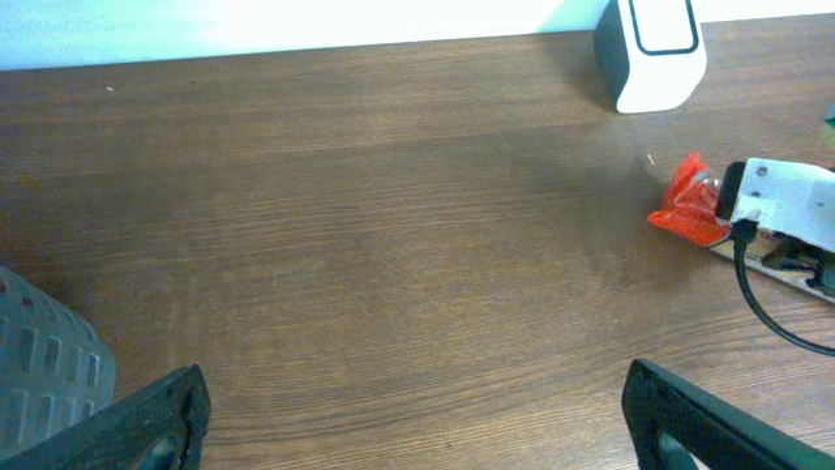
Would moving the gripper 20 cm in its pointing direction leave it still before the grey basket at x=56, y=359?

No

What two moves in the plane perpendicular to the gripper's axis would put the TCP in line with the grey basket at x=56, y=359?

Left: 0.223 m and down: 0.110 m

